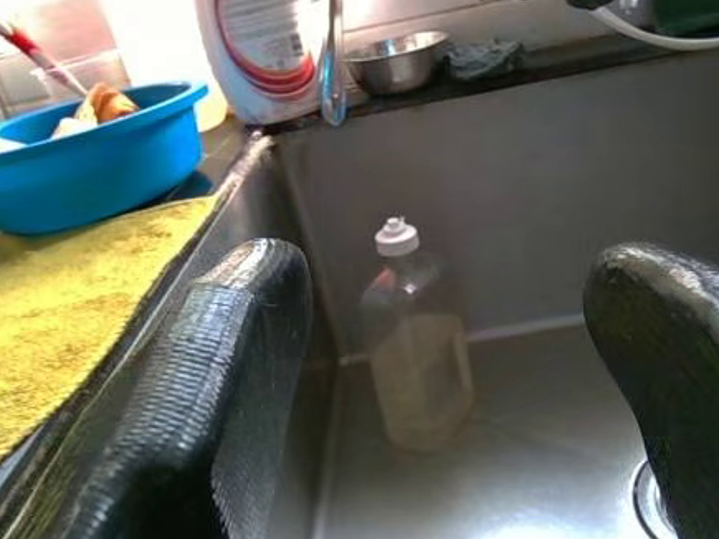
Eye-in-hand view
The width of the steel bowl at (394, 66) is 7 cm.
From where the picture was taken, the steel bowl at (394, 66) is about 49 cm away.
